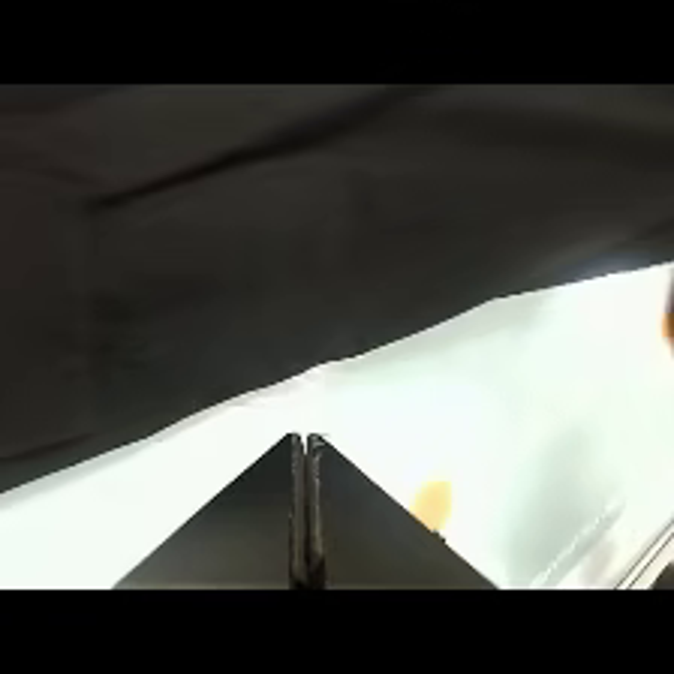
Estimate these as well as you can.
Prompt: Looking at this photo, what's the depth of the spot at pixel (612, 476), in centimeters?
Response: 53.9 centimeters.

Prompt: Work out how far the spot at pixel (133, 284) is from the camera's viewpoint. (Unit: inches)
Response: 11.0 inches.

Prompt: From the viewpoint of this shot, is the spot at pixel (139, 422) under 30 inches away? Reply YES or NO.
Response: YES.

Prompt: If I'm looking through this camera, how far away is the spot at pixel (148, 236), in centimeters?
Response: 28.0 centimeters.

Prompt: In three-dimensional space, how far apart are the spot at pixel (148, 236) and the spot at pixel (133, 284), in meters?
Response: 0.020 meters.

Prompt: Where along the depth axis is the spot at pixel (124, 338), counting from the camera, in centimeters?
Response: 27.9 centimeters.

